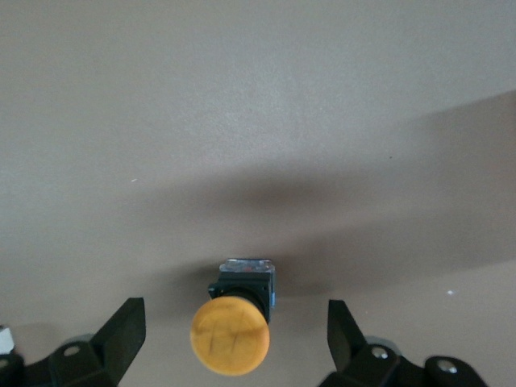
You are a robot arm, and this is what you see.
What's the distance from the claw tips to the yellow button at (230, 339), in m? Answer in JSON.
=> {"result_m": 0.022}
